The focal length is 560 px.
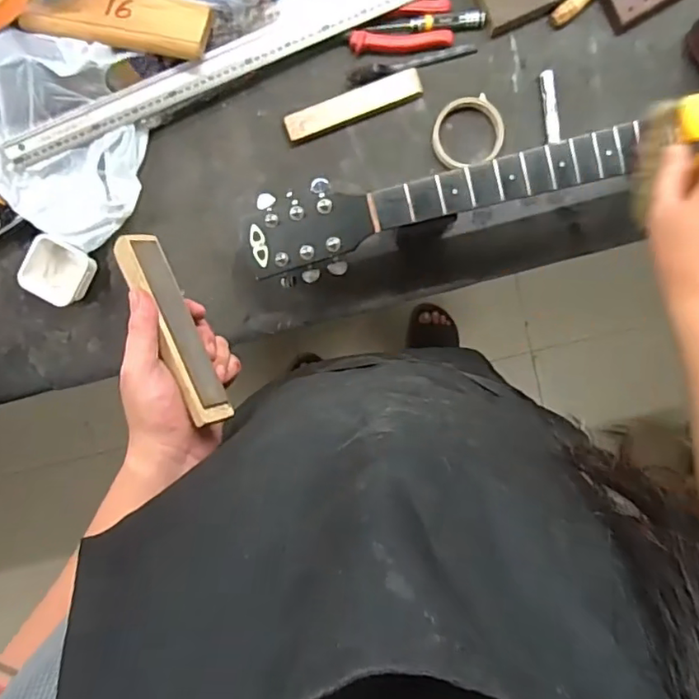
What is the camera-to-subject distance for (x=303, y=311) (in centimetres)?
73.3

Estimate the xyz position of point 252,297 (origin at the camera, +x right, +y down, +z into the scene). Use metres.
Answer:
(-0.128, -0.069, 0.744)

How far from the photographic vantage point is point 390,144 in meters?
0.71

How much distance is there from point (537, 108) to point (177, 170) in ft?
1.51

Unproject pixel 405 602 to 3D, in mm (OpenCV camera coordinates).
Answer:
(17, 78, 173)

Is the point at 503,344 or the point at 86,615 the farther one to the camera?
the point at 503,344

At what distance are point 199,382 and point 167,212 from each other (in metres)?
0.35

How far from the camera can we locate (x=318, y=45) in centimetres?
68.6

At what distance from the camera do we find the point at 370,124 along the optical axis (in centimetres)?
71.4

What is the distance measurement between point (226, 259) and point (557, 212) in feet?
1.40

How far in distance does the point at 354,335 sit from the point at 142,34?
3.013 ft

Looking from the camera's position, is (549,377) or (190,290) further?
(549,377)

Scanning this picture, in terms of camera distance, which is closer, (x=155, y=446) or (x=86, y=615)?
(x=86, y=615)

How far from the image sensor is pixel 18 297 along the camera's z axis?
76.1cm

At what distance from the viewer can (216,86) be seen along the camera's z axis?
68.8 cm

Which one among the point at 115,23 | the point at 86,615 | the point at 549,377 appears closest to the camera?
the point at 86,615

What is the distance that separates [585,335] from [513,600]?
4.203ft

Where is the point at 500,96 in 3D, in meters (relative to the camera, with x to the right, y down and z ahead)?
(0.189, -0.316, 0.703)

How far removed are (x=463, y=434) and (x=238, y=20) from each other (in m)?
0.61

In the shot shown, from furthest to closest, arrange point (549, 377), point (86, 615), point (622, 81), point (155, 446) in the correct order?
point (549, 377) → point (622, 81) → point (155, 446) → point (86, 615)

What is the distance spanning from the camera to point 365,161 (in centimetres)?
71.5

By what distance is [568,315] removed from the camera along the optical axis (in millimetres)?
1392

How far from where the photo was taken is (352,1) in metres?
0.68
